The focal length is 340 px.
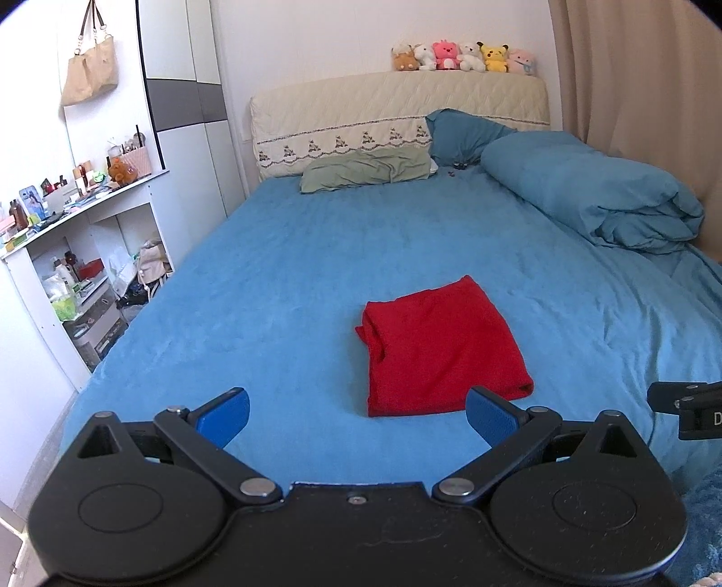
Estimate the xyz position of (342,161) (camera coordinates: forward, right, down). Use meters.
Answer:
(1.557, -0.091, -0.759)

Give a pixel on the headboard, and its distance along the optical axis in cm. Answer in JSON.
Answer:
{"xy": [396, 113], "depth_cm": 170.6}

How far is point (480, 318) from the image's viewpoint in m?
0.54

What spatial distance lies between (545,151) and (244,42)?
6.099 ft

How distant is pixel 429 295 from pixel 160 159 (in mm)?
1141

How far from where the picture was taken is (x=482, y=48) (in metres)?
1.51

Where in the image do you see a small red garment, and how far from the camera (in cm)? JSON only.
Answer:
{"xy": [441, 348], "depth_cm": 49.9}

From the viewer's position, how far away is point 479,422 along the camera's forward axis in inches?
4.86

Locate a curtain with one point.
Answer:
(631, 77)

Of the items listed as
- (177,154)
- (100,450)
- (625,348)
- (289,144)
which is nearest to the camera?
(100,450)

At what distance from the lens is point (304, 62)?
5.230 feet

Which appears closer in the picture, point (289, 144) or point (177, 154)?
point (177, 154)

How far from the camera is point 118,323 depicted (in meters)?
1.17

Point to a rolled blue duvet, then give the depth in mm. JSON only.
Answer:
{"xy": [595, 199], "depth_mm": 731}

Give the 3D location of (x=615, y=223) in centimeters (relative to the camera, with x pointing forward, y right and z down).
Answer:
(66.8, 66.3, -23.8)

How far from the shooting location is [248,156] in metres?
1.89

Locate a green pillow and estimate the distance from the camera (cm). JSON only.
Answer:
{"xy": [365, 169], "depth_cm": 150.6}

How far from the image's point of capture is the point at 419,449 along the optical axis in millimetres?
365

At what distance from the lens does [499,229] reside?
912 mm

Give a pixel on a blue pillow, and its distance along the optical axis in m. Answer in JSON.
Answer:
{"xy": [464, 135], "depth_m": 1.624}

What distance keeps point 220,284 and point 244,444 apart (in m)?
0.53

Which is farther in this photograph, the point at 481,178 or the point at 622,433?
the point at 481,178

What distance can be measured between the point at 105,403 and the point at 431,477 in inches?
21.89
